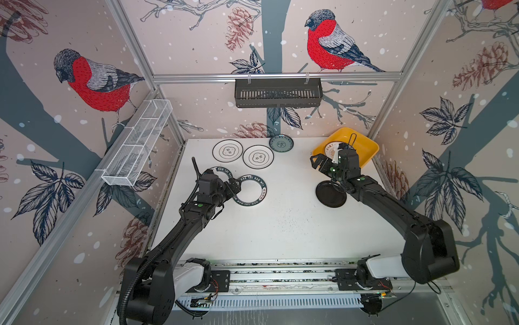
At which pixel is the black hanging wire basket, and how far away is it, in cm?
(249, 93), 95.2 cm
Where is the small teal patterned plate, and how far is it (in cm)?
(279, 143), 121.2 cm
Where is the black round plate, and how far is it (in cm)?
(329, 192), 96.8 cm
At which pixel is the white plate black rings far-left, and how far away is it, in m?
(224, 150), 1.171 m
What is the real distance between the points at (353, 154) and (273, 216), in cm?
46.1
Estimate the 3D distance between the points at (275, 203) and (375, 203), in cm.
48.5
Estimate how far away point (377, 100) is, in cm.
106.4
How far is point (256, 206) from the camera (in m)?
0.922
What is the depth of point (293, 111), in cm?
113.4
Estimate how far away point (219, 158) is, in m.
1.130
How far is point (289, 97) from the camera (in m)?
1.065
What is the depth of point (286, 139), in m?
1.225
